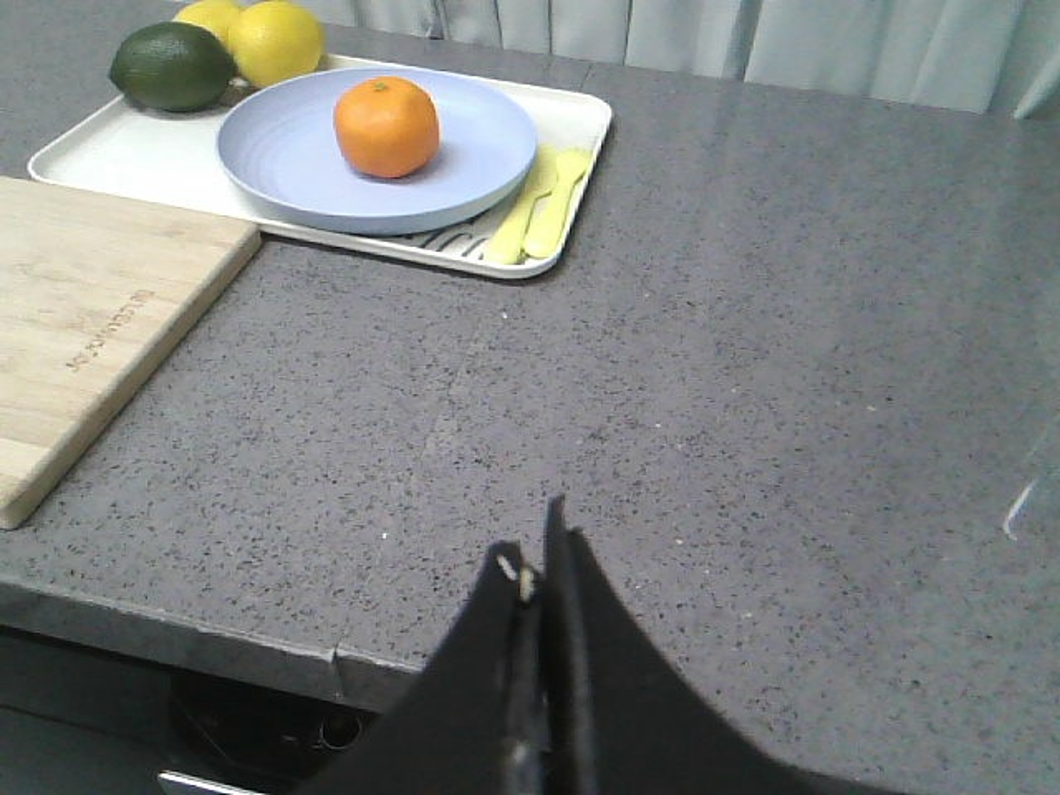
Hey, the place where the orange located at column 385, row 126 is: how would the pale lavender-blue plate located at column 482, row 158 have to move to get there, in the camera's left/right, up/down and forward/back?
a: 6.2 cm to the left, 0.3 cm up, 6.5 cm back
b: 6.2 cm to the right, 0.3 cm up, 6.5 cm back
Answer: a
Compared with the pale lavender-blue plate located at column 482, row 158, is the cream-white tray located at column 116, row 158 on the right or the left in the picture?
a: right
b: left
Answer: b
From what you can see, is the orange located at column 385, row 126 too wide to fit between fingers opened to 20 cm?
a: Yes
b: No
Answer: b
